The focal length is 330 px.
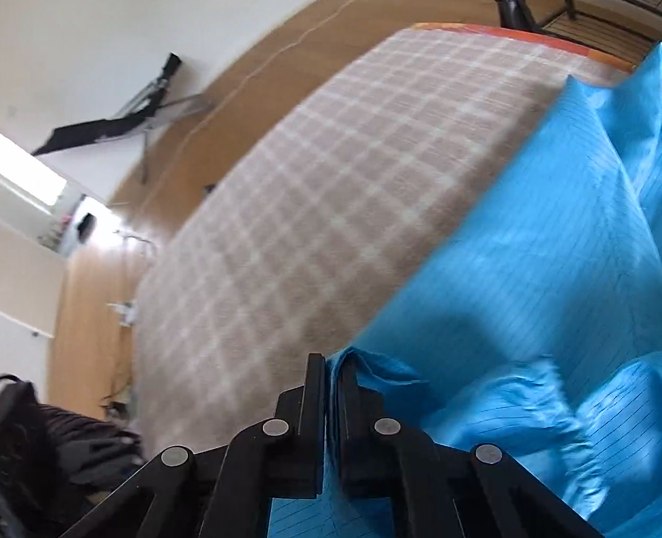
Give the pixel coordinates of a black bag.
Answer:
[17, 429]

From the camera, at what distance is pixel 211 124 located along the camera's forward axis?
160.4 cm

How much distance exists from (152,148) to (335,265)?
2.451 m

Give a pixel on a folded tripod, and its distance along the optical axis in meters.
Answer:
[133,112], 1.709 meters

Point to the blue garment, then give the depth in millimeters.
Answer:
(573, 255), 154 millimeters

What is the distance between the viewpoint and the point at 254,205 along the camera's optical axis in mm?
382

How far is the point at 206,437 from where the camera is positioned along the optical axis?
0.885 feet

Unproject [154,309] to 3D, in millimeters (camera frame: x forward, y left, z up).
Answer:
(428, 257, -58)

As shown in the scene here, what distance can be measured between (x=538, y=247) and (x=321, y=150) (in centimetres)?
26.3

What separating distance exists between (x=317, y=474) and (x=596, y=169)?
0.772ft

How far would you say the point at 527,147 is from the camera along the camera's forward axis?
7.85 inches

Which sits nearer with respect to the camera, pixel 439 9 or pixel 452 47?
pixel 452 47

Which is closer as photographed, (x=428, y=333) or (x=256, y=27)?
(x=428, y=333)

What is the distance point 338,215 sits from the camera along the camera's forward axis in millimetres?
290

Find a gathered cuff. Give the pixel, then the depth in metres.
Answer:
[563,403], 0.123 metres

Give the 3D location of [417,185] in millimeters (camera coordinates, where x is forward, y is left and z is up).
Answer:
(256, -70, 69)

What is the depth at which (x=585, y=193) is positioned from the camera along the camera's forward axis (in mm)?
161

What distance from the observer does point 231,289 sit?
332 millimetres

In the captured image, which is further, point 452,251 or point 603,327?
point 452,251

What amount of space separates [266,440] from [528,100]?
32.0 centimetres

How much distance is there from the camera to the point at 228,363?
292 millimetres
